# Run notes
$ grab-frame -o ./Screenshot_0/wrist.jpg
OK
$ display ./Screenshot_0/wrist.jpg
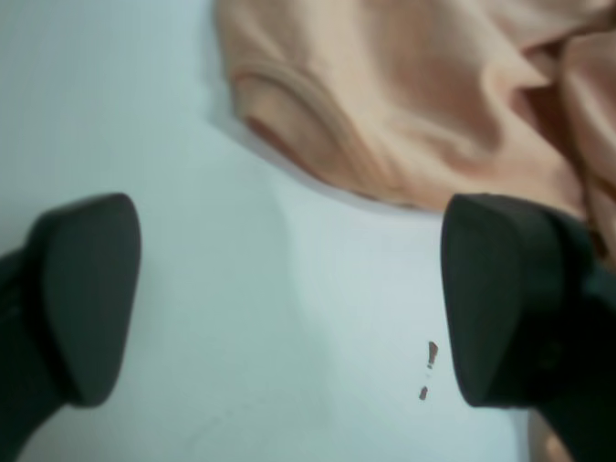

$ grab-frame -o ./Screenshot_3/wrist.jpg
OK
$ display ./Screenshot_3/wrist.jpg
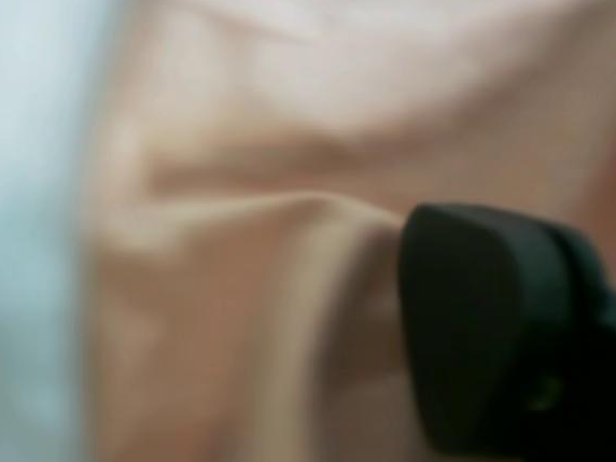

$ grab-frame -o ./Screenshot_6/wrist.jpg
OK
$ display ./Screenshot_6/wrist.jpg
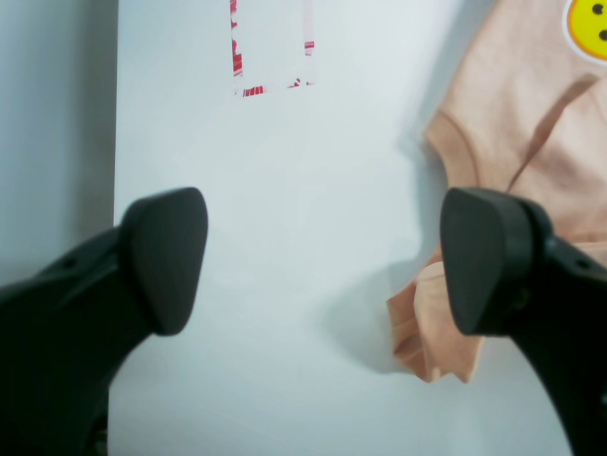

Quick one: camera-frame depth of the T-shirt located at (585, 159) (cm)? 22.9 cm.
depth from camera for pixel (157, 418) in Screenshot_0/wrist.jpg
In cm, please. 17.3 cm.
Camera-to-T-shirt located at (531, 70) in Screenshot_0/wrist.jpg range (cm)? 21.2 cm.
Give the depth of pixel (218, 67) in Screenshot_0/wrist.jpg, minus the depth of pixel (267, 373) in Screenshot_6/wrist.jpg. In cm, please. -4.5 cm.
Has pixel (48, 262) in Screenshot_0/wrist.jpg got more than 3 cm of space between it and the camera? Yes.
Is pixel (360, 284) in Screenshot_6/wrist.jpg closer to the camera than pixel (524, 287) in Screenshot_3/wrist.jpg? No.
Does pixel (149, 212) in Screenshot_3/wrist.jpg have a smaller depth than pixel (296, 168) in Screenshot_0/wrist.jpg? Yes.
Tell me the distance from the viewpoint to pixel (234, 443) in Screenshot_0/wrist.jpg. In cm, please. 17.1 cm.
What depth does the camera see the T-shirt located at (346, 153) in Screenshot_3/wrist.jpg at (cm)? 11.2 cm.
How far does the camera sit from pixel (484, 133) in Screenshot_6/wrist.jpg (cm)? 26.1 cm.
